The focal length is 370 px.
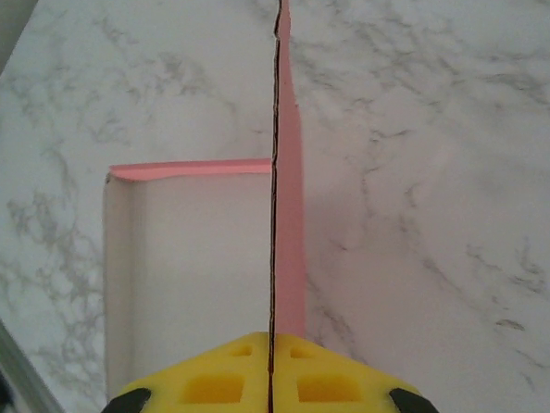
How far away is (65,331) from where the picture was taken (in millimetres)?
385

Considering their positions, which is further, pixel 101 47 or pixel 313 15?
pixel 101 47

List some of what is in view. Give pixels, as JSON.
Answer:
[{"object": "paper box", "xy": [288, 245]}]

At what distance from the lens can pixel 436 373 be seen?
24.1 centimetres

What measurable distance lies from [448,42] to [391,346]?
230 mm

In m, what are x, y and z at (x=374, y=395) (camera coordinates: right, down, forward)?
(0.017, 0.032, 0.062)

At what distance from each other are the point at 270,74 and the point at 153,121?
5.49 inches

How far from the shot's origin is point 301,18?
1.101 ft

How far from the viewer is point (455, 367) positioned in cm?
23.8

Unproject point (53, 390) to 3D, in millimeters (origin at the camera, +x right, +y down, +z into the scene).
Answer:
(-236, 196, 377)

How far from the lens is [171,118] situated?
0.378 meters

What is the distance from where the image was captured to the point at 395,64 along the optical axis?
0.292m

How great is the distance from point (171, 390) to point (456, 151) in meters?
0.258

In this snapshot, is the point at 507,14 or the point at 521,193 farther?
the point at 507,14

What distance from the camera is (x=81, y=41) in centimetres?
46.6

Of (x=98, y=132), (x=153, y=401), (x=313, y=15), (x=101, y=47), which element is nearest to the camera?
(x=153, y=401)

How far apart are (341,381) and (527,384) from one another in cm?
22.0

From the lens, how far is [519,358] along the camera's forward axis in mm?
225
